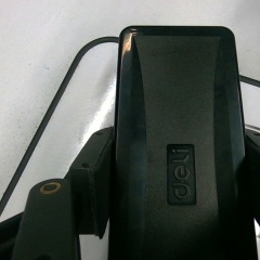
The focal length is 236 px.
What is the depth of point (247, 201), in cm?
7.6
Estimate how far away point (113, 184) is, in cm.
7.8
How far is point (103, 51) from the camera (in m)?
0.136
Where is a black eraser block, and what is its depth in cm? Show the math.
Location: (177, 146)
Opposite edges: (115, 142), (244, 142)
Size in the image = 244 − 115 = 129 px
True size ≈ 4.4 cm
Depth = focal length × true size / size in the image = 236 × 4.4 / 129 = 8.0 cm
